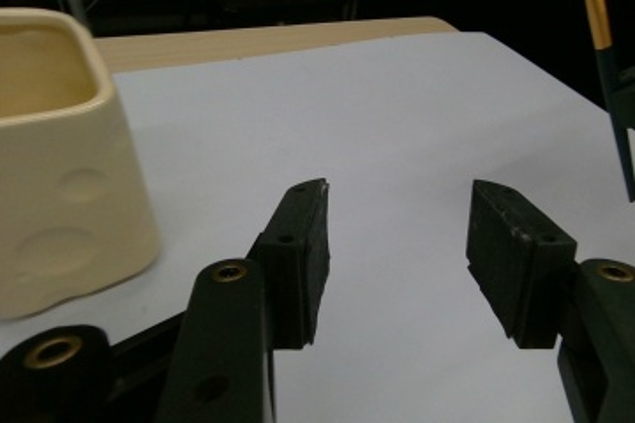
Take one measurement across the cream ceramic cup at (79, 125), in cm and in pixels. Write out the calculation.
True span: about 12.5 cm
Opposite edges: (79, 25), (79, 295)
Span in pixels = 295 - 25 = 270 px
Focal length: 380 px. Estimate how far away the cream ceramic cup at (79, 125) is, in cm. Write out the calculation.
Depth = focal length * true span / span in pixels = 380 * 12.5 / 270 = 17.6 cm
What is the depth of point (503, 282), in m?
0.088
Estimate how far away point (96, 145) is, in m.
0.142
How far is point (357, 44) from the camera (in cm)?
45.6
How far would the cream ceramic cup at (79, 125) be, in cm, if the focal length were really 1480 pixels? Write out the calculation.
Depth = focal length * true span / span in pixels = 1480 * 12.5 / 270 = 68.5 cm
